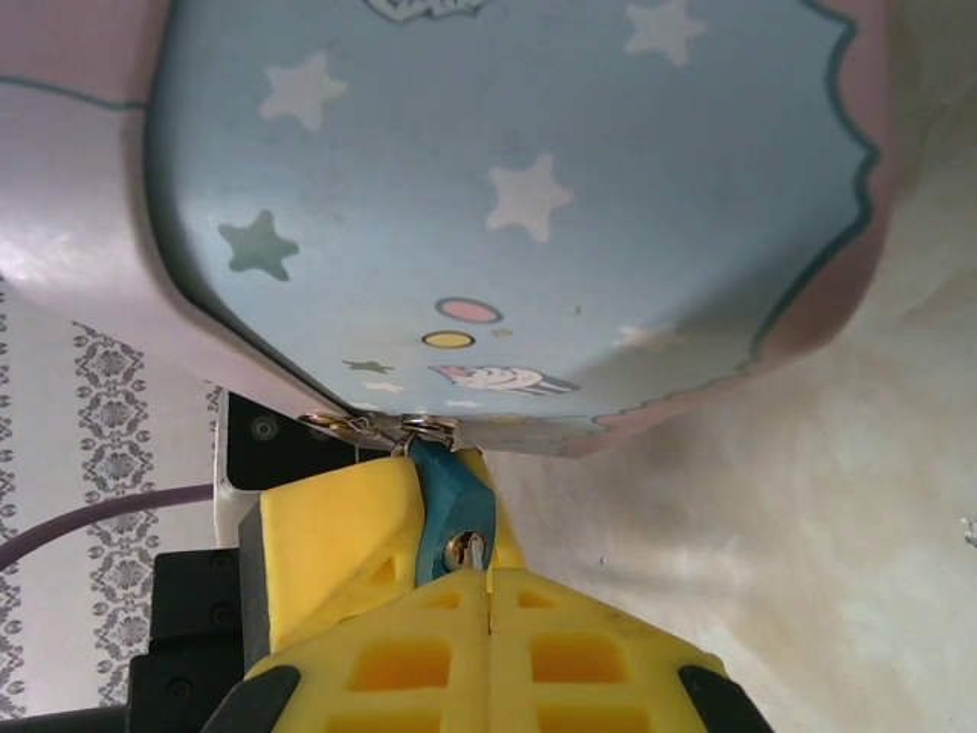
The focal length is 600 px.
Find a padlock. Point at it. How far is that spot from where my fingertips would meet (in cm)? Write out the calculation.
Where the fingertips would meet: pixel (492, 599), depth ~ 9.3 cm
Padlock: pixel (444, 512), depth ~ 10.5 cm
Forward = object depth - fingertip depth = 10.5 - 9.3 = 1.2 cm
Right of the fingertips ~ -0.8 cm
Down from the fingertips ~ -1.1 cm
Distance = sqrt(forward**2 + right**2 + down**2) = sqrt(1.2**2 + (-0.8)**2 + (-1.1)**2) = 1.8 cm
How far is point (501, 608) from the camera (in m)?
0.08
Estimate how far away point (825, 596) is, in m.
0.15
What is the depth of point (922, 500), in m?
0.12
